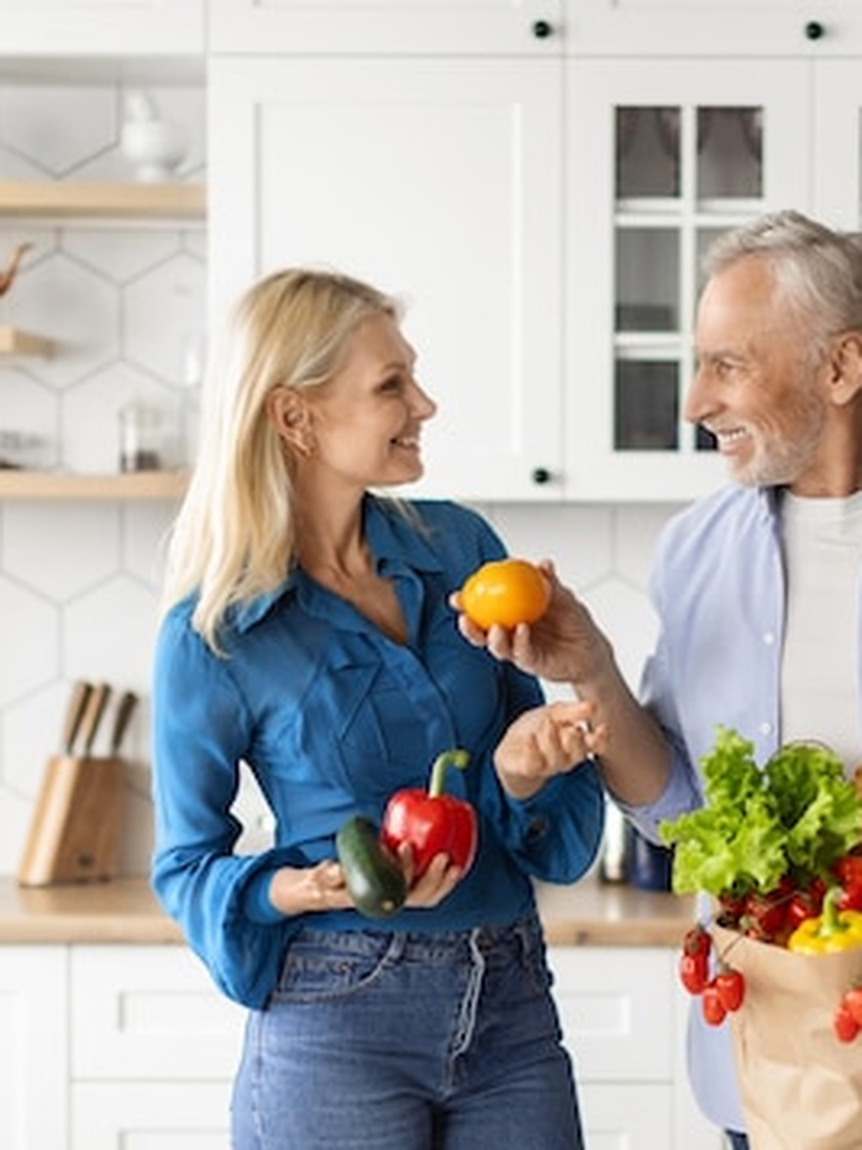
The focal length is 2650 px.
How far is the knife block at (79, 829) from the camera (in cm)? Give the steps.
Edge pixels: (72, 755), (72, 884)
Physical size across the view ≈ 20.8 cm
Apparent size = 884 - 755 = 129 px
Depth = focal length * physical size / apparent size = 2650 * 20.8 / 129 = 427.3 cm
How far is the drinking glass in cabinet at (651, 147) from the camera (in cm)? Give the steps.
Edge pixels: (647, 106), (647, 198)
Physical size across the view ≈ 14.0 cm
Apparent size = 198 - 106 = 92 px
Depth = focal length * physical size / apparent size = 2650 * 14.0 / 92 = 403.3 cm
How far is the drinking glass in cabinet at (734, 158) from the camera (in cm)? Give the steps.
Edge pixels: (729, 106), (729, 199)
Physical size across the view ≈ 14.1 cm
Apparent size = 199 - 106 = 93 px
Depth = focal length * physical size / apparent size = 2650 * 14.1 / 93 = 401.8 cm
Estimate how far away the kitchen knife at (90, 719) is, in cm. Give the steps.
Edge pixels: (96, 682), (81, 757)
Physical size across the view ≈ 12.6 cm
Apparent size = sqrt((96 - 81)^2 + (757 - 682)^2) = 76 px
Depth = focal length * physical size / apparent size = 2650 * 12.6 / 76 = 439.3 cm
